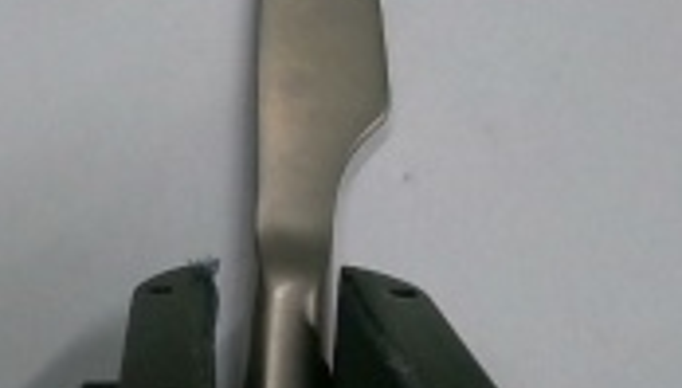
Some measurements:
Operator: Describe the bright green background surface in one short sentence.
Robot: The background surface is pale grey, not bright green.
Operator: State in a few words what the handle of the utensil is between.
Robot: Between the two gripper fingers
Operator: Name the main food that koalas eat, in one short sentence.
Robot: Koalas mainly eat eucalyptus leaves.
Operator: What distance is the surface at <190, 146> from the camera at? (Unit: inches)
Robot: 5.2 inches
Operator: How far away does the knife at <319, 68> sit from the point where this was shot? (Unit: inches)
Robot: 5.6 inches
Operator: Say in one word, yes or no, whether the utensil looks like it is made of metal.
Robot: Yes
Operator: What's the distance from my viewpoint to the surface at <48, 303>? (Unit: inches)
Robot: 4.4 inches
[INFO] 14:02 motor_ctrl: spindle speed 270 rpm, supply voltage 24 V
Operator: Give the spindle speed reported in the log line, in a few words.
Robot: 270 rpm
